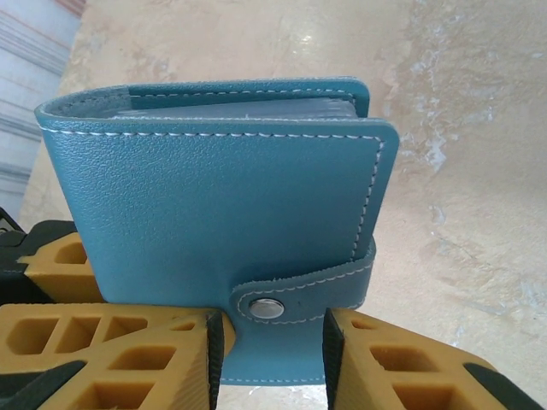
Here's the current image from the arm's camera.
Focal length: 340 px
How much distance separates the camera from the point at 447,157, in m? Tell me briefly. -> Estimated at 0.240 metres.
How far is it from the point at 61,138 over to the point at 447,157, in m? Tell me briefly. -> Somewhere around 0.243 metres.
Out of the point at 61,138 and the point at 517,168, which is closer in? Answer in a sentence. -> That's the point at 61,138.
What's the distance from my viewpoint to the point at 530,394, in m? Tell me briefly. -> Maybe 0.199 metres.
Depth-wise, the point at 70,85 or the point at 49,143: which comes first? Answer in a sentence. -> Pretty sure it's the point at 49,143.
